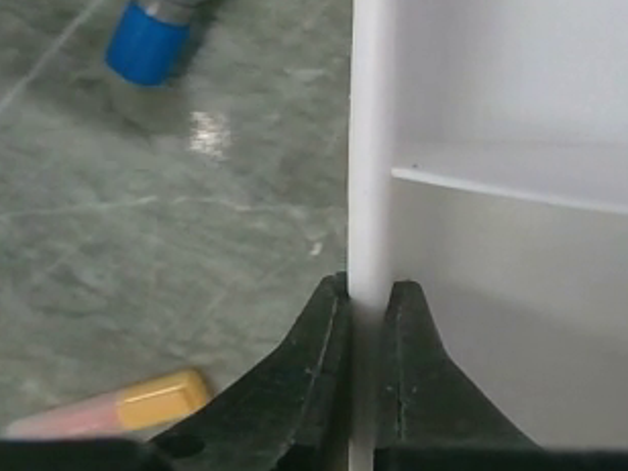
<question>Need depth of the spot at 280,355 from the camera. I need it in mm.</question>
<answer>105 millimetres</answer>
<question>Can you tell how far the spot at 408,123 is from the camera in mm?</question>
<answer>142 millimetres</answer>
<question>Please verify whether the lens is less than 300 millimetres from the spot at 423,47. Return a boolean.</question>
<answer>true</answer>
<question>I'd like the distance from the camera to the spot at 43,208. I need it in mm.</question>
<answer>421 millimetres</answer>
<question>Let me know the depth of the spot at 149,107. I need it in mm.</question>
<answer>390 millimetres</answer>
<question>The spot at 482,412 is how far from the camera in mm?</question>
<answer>84 millimetres</answer>
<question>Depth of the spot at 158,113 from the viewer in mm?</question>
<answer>389 millimetres</answer>
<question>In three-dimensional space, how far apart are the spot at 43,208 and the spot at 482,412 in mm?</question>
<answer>372 millimetres</answer>
